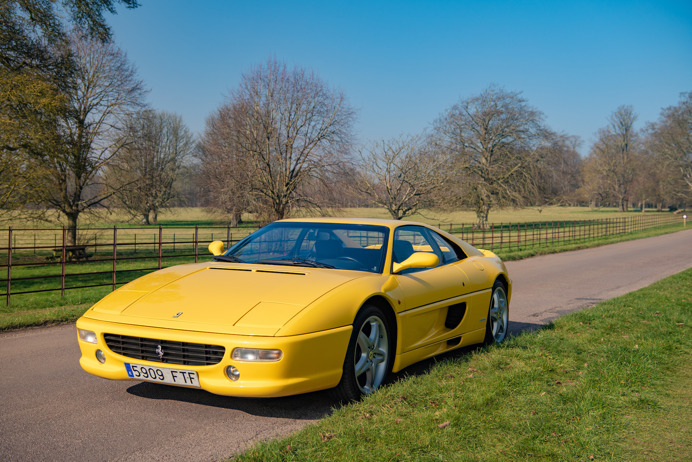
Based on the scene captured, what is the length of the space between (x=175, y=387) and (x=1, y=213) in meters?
16.5

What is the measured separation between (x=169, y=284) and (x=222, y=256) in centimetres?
88

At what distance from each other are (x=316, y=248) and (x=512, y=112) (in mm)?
39430

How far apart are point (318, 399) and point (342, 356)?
68 centimetres

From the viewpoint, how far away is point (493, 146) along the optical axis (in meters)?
41.9

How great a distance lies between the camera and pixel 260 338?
341 cm

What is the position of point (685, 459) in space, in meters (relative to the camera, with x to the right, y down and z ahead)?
(2.02, 1.35, 3.14)

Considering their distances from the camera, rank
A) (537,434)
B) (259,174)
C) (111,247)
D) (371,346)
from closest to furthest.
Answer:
(537,434) < (371,346) < (259,174) < (111,247)

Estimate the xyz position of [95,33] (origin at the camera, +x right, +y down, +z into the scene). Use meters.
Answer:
(-8.30, -6.55, 17.52)

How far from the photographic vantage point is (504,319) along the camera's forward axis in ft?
20.9

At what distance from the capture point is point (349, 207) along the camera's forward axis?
30.2 m

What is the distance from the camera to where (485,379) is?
4.57 meters

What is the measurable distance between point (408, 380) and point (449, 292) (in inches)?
41.2

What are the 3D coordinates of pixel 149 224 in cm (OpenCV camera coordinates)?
(-1897, -60, 5109)

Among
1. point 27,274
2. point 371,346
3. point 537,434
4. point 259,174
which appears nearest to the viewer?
point 537,434

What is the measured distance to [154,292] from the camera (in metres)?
4.18

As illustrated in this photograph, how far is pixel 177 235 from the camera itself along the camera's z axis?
45.0 metres

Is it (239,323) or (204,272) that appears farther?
(204,272)

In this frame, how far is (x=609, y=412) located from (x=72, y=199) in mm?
26748

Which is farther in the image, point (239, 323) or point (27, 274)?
point (27, 274)

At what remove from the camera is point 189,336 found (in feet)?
11.4

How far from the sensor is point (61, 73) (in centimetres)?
2023
